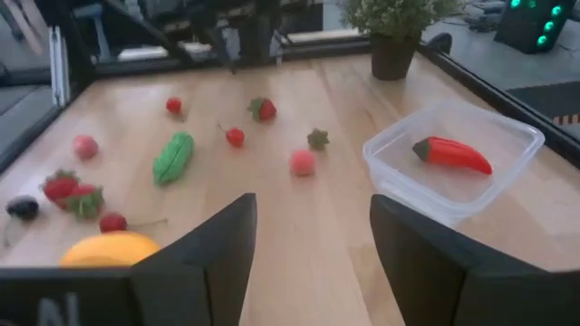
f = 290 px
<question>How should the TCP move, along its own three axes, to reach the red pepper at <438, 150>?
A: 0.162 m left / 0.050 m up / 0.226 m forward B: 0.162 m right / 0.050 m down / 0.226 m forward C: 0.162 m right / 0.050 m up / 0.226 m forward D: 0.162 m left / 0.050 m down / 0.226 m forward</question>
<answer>B</answer>
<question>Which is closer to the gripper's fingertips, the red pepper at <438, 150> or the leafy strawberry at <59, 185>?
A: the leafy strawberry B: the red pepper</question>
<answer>B</answer>
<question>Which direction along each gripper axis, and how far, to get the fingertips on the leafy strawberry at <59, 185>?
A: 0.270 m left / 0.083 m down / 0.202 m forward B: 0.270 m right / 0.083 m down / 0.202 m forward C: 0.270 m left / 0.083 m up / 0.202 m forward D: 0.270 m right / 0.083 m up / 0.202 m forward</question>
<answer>A</answer>
